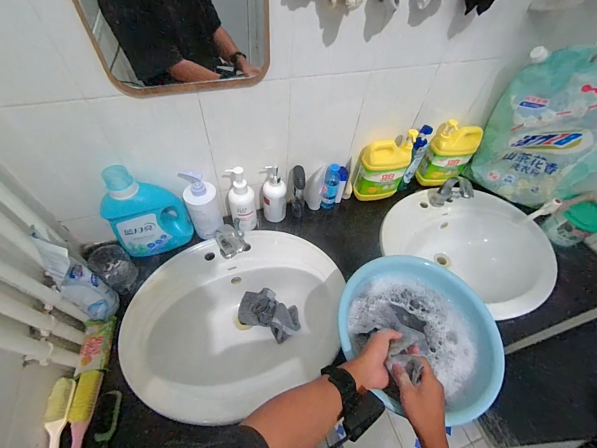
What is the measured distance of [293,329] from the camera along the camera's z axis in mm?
767

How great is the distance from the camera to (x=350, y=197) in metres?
0.966

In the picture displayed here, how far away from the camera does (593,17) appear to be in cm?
78.6

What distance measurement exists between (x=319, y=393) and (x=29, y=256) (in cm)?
61.4

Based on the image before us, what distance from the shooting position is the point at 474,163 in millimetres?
996

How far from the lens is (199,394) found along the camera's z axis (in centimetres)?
61.5

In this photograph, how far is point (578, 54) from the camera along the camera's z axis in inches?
26.46

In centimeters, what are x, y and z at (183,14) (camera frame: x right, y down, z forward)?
(-40.3, -73.6, 97.7)

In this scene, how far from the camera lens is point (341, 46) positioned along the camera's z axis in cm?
59.3

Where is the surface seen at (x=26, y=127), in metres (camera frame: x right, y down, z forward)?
(-0.537, -0.191, 0.550)

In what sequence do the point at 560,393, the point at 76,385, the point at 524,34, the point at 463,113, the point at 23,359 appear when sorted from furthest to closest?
the point at 560,393
the point at 463,113
the point at 524,34
the point at 76,385
the point at 23,359

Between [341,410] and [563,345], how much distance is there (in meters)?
1.177

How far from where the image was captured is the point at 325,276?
0.771 m

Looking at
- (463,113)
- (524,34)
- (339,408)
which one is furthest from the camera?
(463,113)

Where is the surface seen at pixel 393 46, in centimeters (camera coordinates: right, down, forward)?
(21.5, -40.4, 63.2)

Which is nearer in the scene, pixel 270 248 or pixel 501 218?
pixel 270 248

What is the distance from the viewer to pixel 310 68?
61.1 cm

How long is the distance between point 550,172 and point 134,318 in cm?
126.7

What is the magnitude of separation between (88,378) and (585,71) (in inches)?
53.16

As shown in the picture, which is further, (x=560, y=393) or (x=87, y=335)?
(x=560, y=393)

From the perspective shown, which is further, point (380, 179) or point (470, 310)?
point (380, 179)

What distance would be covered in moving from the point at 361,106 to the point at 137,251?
2.322 ft

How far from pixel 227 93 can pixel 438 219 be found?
754mm
